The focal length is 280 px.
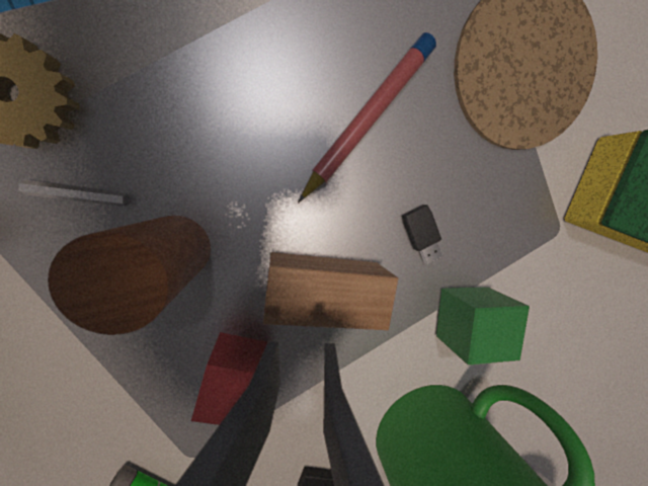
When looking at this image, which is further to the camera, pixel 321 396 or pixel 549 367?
pixel 549 367

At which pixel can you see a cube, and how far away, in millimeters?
(226, 377), 150 millimeters

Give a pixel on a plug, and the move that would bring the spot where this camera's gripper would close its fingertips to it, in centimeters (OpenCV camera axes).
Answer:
[315, 477], offset (0.3, 12.5, 9.2)

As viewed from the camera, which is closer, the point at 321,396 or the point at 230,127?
the point at 230,127

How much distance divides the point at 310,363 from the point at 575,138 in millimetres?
251

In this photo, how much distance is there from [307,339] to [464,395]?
139mm

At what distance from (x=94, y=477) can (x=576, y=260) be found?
1.266ft

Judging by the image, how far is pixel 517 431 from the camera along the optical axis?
0.244 m

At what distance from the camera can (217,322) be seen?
0.180 m

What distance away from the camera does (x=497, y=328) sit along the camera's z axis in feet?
0.561

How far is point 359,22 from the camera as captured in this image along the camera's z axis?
6.35 inches

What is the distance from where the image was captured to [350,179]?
17.7 cm

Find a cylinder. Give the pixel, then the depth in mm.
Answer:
[127,272], 100 mm

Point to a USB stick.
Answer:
[422, 232]

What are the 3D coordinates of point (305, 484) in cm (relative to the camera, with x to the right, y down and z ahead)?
(-1.4, 18.0, 20.6)

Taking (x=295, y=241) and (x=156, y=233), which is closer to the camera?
(x=156, y=233)

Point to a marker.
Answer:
(370,112)

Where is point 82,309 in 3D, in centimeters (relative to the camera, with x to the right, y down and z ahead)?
(-8.7, 2.4, 10.0)

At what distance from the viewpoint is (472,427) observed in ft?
0.590

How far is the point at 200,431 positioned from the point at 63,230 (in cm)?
15.6

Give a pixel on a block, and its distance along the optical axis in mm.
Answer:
[328, 293], 150 mm

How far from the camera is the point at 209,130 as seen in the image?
0.158 meters

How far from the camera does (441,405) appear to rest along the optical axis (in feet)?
0.650
